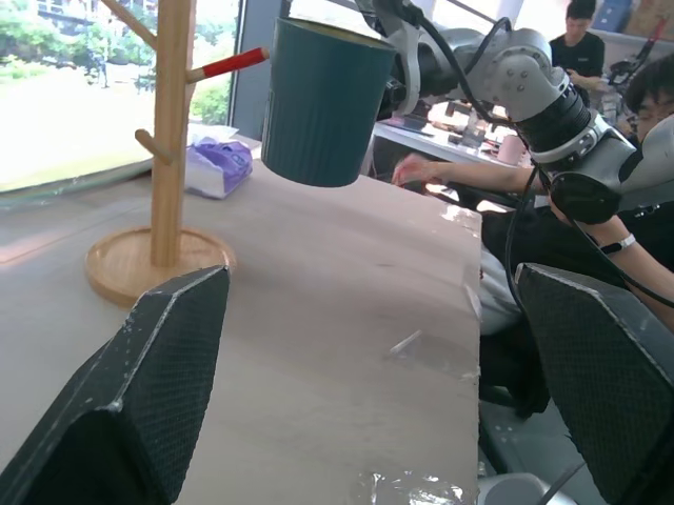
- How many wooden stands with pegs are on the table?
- There is one wooden stand with pegs.
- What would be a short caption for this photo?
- Robot workspace by a window
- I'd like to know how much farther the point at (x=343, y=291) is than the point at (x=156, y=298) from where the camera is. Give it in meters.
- The gap is 0.333 m.
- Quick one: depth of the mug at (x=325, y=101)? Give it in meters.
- The depth is 0.282 m.
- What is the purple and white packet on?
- It is on the table, behind the wooden stand.
